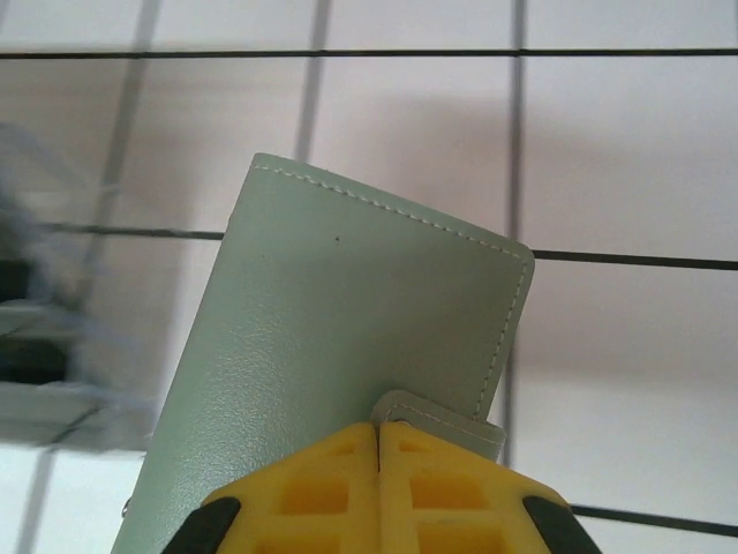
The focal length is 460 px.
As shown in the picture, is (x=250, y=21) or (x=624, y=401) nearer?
(x=624, y=401)

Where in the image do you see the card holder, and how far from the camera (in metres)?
(347,313), 0.101 metres

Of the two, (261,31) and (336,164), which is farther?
(261,31)

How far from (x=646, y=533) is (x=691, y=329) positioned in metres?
0.080

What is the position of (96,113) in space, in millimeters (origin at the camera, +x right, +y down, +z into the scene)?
(-146, -90, 241)

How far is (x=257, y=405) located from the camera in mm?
98

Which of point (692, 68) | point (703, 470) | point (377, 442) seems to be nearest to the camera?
point (377, 442)

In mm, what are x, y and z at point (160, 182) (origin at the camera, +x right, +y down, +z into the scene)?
(-104, -49, 227)

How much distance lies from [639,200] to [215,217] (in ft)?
0.630

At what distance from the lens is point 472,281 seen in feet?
0.331

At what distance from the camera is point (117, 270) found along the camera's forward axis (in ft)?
0.719

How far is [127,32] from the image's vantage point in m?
0.250

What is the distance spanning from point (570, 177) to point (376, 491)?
17.9cm

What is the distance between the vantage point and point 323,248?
0.336 ft

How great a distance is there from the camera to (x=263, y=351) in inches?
3.92

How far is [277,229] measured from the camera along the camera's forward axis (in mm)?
104

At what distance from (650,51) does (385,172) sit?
0.135 meters

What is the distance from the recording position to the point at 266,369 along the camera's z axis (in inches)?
3.89
